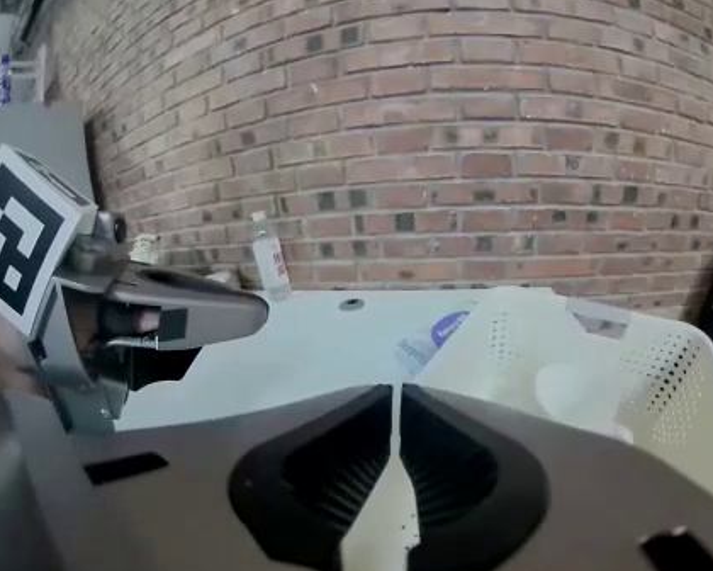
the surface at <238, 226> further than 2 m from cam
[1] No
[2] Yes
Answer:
[1]
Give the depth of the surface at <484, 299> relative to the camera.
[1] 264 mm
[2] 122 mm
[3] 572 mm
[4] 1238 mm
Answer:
[1]
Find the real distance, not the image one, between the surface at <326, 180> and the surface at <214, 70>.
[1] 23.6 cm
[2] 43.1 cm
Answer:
[2]
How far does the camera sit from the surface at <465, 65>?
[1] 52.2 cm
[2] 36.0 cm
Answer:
[2]
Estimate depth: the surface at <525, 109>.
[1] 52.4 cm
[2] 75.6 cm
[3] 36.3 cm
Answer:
[3]
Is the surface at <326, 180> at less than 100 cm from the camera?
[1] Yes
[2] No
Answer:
[1]
